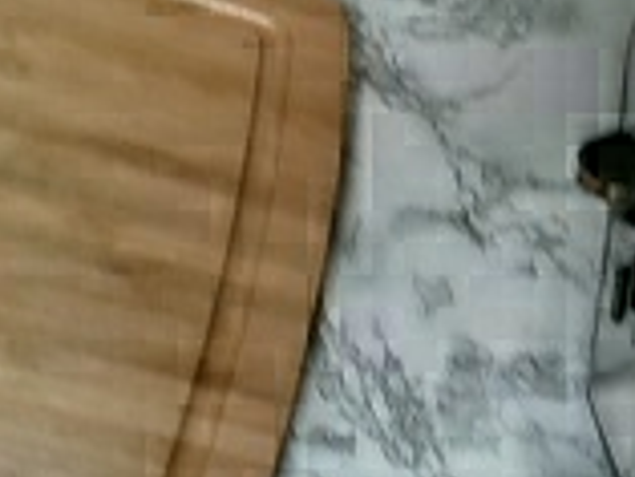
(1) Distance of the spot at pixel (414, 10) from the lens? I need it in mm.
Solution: 384mm
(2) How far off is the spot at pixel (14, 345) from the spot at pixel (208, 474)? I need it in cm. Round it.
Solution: 6cm
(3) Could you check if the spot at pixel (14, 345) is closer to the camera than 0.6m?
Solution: yes
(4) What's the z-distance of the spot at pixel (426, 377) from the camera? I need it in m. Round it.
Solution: 0.36m
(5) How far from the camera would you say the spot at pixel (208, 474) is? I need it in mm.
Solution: 330mm
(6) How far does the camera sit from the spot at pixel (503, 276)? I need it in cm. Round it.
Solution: 37cm
